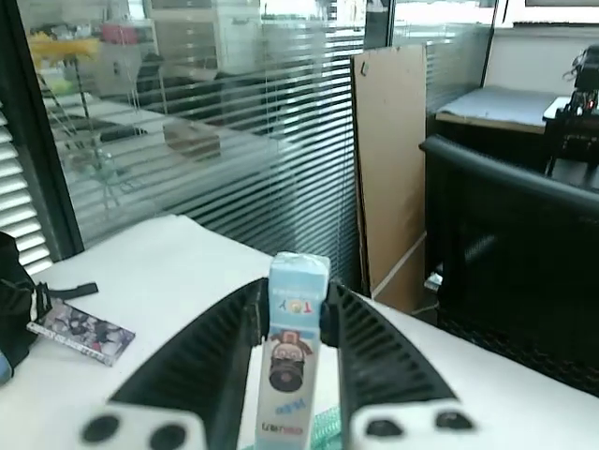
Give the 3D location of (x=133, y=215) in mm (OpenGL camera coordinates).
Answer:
(-293, 17, -709)

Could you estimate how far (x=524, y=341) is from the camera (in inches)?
22.86

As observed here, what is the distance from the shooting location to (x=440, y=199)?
0.553 metres

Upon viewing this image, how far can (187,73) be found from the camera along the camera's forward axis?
0.710 m

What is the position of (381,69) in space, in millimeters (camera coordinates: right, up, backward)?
(178, 378, -1031)

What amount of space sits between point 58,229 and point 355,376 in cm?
63.2

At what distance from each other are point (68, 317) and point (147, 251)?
0.654 ft

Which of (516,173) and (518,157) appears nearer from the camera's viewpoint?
(516,173)

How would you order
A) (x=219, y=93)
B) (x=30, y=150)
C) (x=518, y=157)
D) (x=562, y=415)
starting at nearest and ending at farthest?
(x=562, y=415)
(x=30, y=150)
(x=219, y=93)
(x=518, y=157)

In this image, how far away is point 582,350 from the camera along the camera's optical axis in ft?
1.679

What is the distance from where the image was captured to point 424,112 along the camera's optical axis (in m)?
1.267

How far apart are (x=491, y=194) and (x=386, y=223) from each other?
720 millimetres

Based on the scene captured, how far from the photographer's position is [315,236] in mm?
1112

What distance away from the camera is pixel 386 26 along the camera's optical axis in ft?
3.548

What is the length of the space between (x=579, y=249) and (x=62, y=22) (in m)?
0.671

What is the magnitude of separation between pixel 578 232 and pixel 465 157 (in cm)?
13.9

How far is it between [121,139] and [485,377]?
0.597 metres

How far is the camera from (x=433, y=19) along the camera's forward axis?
4.073 ft

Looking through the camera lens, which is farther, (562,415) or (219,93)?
(219,93)

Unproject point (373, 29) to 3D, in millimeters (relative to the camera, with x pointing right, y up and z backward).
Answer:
(163, 485, -1052)

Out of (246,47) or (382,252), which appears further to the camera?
(382,252)

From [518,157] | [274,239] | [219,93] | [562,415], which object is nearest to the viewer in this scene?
[562,415]

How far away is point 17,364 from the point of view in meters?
0.441
